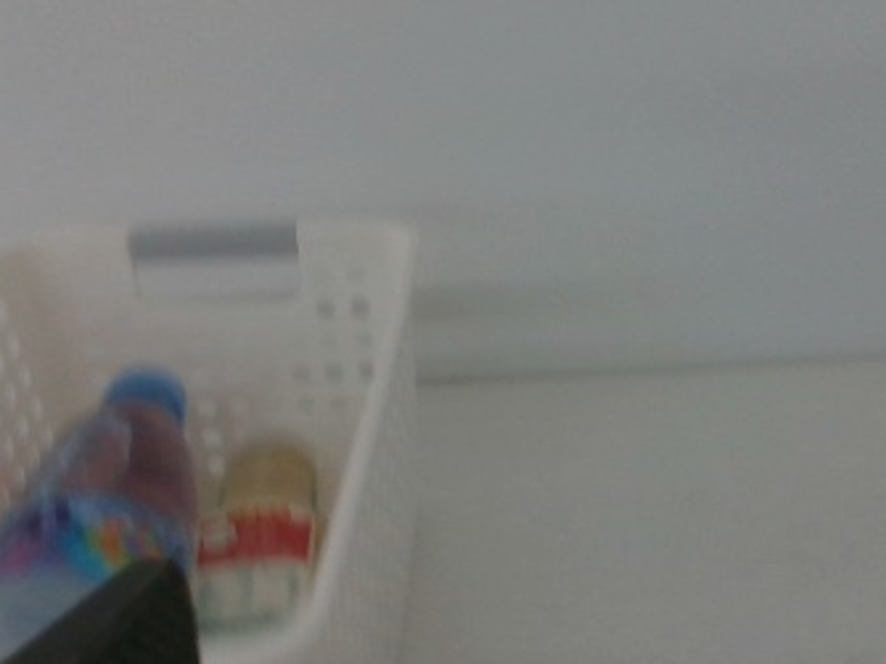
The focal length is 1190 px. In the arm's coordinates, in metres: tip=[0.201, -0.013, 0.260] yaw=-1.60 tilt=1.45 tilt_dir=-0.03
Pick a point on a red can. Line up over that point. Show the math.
Red can: at (257, 543)
Where the gripper would land: below the image
Error right in the image ≈ -0.109 m
Error up in the image ≈ 0.269 m
Image right, in the arm's axes = (cos(yaw), sin(yaw)) = (cos(-1.60), sin(-1.60)) = (-0.029, -1.000)
Image up, in the arm's axes = (-sin(yaw), cos(yaw)) = (1.000, -0.029)
Move = error right × image right + error up × image up = -0.109 × (-0.029, -1.000) + 0.269 × (1.000, -0.029) = (0.272, 0.101) m
New position = tip + move = (0.201, -0.013) + (0.272, 0.101) = (0.473, 0.088) m
Length of the move = √(0.272² + 0.101²) = 0.290 m
Already lined up (within 0.02 m)? 0.290 ≥ 0.02, so no
